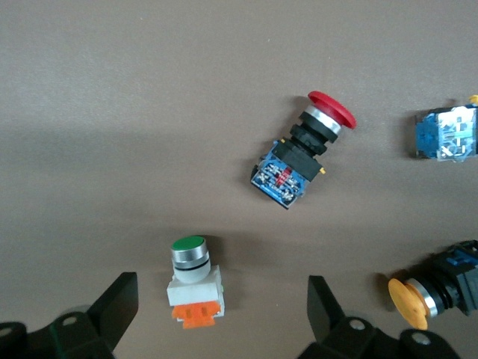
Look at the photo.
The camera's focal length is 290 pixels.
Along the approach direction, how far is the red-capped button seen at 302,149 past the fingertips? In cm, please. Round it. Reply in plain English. For the fingertips to be even with the red-capped button seen at 302,149, the arm must advance 3 cm.
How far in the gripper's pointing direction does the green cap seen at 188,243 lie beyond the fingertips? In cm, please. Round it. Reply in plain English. The forward offset of the green cap seen at 188,243 from the gripper's fingertips along the tool axis is 5 cm.
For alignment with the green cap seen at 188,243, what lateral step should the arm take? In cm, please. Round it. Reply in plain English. The lateral offset of the green cap seen at 188,243 from the gripper fingertips is 3 cm to the left.
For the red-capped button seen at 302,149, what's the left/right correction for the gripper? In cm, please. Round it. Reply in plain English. Centering the tool tip on the red-capped button seen at 302,149 calls for a sideways translation of 5 cm to the right.
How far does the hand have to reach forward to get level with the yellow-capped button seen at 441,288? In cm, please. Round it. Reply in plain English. For the fingertips to be even with the yellow-capped button seen at 441,288, the arm must advance 4 cm.
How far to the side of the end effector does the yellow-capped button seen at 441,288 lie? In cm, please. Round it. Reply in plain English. Centering the tool tip on the yellow-capped button seen at 441,288 calls for a sideways translation of 15 cm to the right.
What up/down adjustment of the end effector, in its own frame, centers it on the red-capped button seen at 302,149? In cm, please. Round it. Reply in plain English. In the gripper frame, the vertical correction needed to align with the red-capped button seen at 302,149 is 8 cm up.
